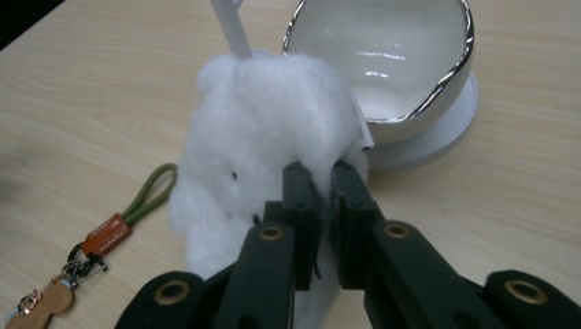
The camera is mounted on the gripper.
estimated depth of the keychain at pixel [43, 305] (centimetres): 23
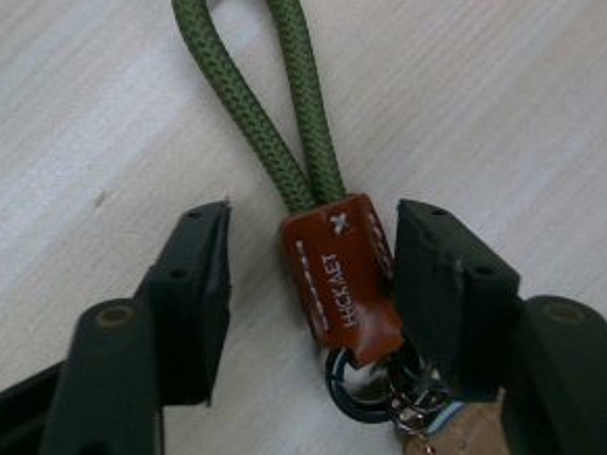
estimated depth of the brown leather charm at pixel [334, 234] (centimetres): 10
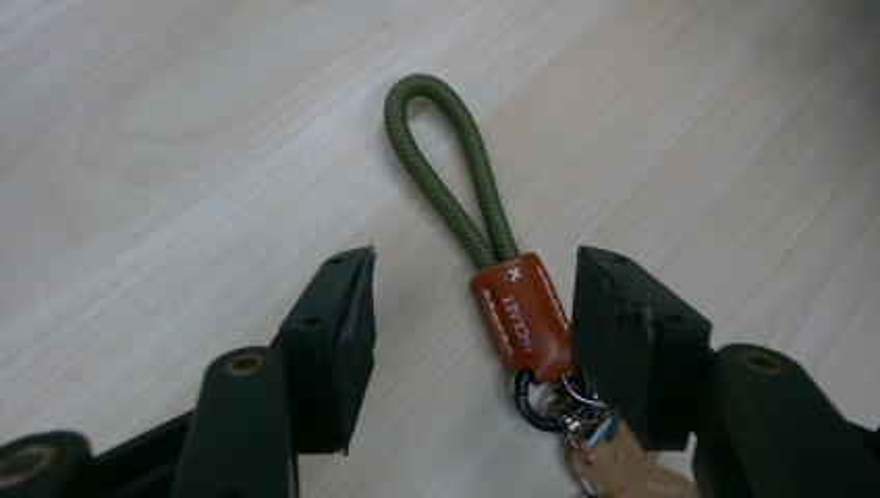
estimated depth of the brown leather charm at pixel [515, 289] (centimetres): 14
